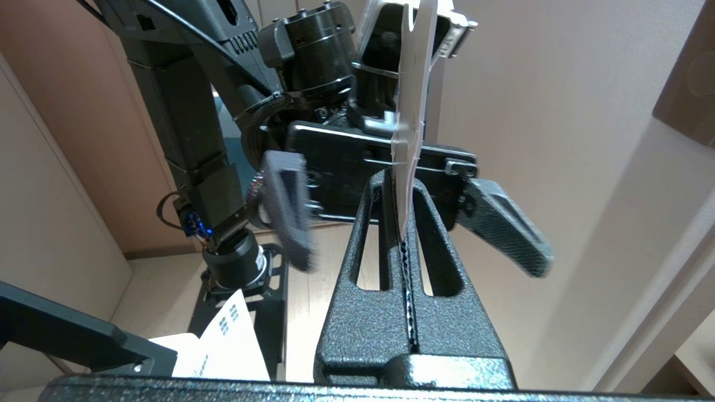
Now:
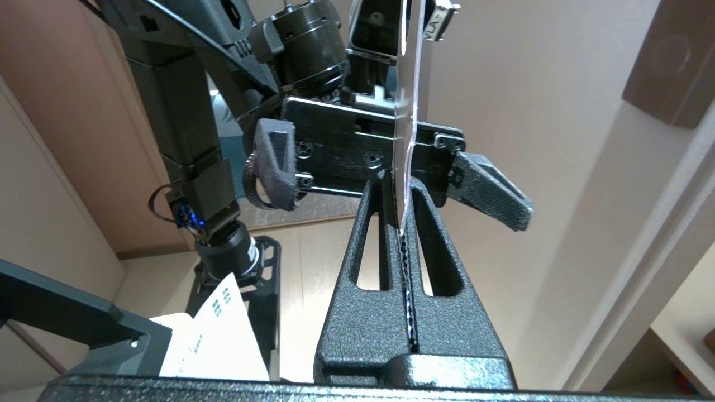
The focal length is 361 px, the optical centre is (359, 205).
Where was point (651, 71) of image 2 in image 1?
[686, 88]
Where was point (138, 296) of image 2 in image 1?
[144, 299]
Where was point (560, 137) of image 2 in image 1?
[581, 152]
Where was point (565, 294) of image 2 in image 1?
[583, 315]
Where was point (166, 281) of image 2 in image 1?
[172, 283]
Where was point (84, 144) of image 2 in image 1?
[95, 145]
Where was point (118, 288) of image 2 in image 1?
[124, 289]
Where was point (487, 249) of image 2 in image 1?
[500, 261]
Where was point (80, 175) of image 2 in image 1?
[90, 175]
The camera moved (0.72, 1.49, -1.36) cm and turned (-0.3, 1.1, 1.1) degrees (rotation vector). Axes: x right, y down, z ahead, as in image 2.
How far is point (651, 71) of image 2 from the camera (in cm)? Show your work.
Same point in image 1: (686, 88)
Lens distortion: too large to triangulate
Depth ≈ 32.3 cm
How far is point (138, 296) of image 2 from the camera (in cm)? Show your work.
Same point in image 1: (144, 299)
Lens distortion: small
Corrected for the turn = (144, 299) rotated by (0.3, -1.1, -1.1) degrees = (137, 302)
Disparity in y = 302 - 296 = 6 px, too small to triangulate
Depth ≈ 131.5 cm
